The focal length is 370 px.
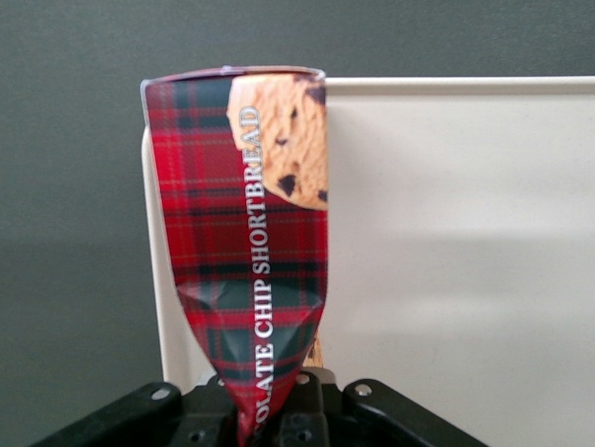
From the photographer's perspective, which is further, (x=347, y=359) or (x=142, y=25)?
(x=347, y=359)

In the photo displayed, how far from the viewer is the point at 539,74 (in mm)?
178

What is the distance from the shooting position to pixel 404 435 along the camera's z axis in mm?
89

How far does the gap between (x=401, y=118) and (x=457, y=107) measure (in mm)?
27

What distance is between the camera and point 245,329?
0.083m

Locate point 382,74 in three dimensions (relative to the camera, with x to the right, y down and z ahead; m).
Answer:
(0.040, -0.071, 0.176)

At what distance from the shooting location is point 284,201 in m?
0.081

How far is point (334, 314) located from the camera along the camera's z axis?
0.663 ft

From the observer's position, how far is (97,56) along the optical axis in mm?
175

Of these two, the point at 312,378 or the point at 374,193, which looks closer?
the point at 312,378

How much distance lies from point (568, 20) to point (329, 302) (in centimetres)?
17.6

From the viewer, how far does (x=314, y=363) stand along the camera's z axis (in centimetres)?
17.0

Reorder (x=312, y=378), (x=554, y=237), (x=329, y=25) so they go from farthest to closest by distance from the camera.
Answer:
(x=554, y=237) → (x=329, y=25) → (x=312, y=378)

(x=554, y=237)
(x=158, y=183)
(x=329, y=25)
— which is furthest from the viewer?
(x=554, y=237)

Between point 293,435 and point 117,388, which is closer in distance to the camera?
point 293,435

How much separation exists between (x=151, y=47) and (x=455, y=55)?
0.469 feet

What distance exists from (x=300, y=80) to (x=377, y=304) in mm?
151

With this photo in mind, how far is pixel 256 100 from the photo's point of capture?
0.076m

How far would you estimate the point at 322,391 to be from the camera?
11.4 centimetres

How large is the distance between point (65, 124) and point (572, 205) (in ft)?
0.848

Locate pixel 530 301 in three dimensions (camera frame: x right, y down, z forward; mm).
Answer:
(127, 43, 201)

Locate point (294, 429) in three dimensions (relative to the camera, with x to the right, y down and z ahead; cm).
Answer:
(-0.1, 4.8, 8.6)

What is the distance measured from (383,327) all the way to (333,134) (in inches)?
4.21
